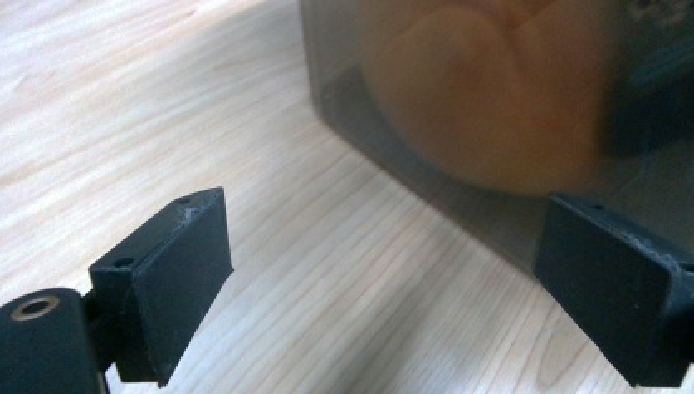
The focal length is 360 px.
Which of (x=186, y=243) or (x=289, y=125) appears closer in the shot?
(x=186, y=243)

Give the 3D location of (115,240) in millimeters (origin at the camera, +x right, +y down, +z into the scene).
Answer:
(-99, 19, 154)

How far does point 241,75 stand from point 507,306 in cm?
18.6

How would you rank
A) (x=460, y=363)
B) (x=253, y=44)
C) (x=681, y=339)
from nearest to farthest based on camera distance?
(x=681, y=339), (x=460, y=363), (x=253, y=44)

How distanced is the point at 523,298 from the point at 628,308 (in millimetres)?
91

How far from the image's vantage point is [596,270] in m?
0.076

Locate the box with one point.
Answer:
(354, 97)

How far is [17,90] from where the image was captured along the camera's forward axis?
195 millimetres

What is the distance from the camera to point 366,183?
179 mm

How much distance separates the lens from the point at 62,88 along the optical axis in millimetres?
198

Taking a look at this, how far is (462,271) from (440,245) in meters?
0.015

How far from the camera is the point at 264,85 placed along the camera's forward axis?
8.28 inches

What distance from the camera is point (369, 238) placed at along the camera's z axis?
163 millimetres

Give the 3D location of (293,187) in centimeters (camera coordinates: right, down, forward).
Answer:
(-2.6, -0.5, 17.5)

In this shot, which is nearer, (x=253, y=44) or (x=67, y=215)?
(x=67, y=215)

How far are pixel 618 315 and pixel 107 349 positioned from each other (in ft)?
0.315

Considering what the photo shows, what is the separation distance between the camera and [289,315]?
14.3cm

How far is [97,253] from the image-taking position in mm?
150
